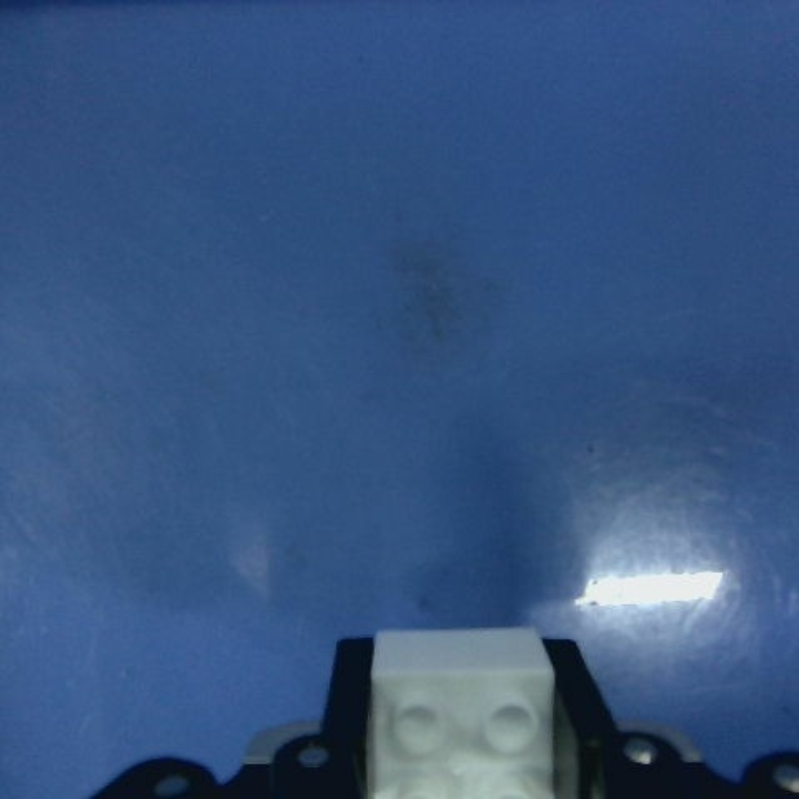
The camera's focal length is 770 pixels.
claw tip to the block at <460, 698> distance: 3 centimetres
